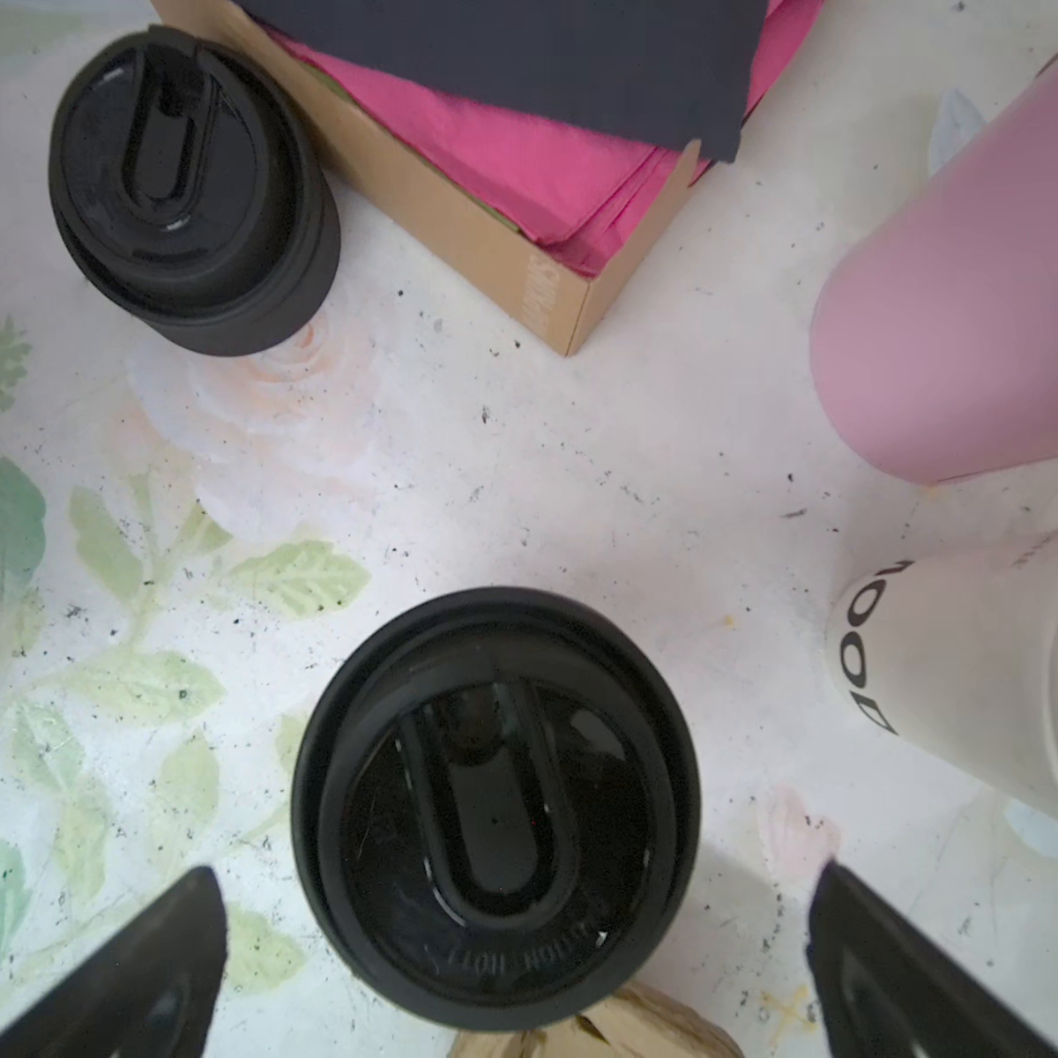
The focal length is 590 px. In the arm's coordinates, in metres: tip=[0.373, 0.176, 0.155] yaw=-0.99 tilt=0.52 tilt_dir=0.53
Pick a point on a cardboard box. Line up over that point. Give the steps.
Cardboard box: at (547, 295)
Spot straight below the gripper: (517, 839)
Gap right in the image ≈ 0.011 m
Gap up in the image ≈ 0.140 m
Image right, in the arm's axes = (cos(yaw), sin(yaw)) = (cos(-0.99), sin(-0.99)) = (0.549, -0.836)
Image up, in the arm's axes = (-sin(yaw), cos(yaw)) = (0.836, 0.549)
Move = gap right * image right + gap up * image up = 0.011 * (0.549, -0.836) + 0.140 * (0.836, 0.549) = (0.123, 0.068) m
New position = tip + move = (0.373, 0.176) + (0.123, 0.068) = (0.496, 0.244) m
Distance to move = sqrt(0.123^2 + 0.068^2) = 0.141 m
Lined up to begin with (within 0.02 m)? 0.141 >= 0.02, so no
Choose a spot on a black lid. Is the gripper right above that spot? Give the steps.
Black lid: at (494, 787)
Spot straight below the gripper: (517, 839)
Gap right in the image ≈ -0.005 m
Gap up in the image ≈ 0.009 m
Image right, in the arm's axes = (cos(yaw), sin(yaw)) = (cos(-0.99), sin(-0.99)) = (0.549, -0.836)
Image up, in the arm's axes = (-sin(yaw), cos(yaw)) = (0.836, 0.549)
Move = gap right * image right + gap up * image up = -0.005 * (0.549, -0.836) + 0.009 * (0.836, 0.549) = (0.005, 0.009) m
New position = tip + move = (0.373, 0.176) + (0.005, 0.009) = (0.378, 0.185) m
Distance to move = sqrt(0.005^2 + 0.009^2) = 0.010 m
Lined up (within 0.02 m)? 0.010 < 0.02, so yes
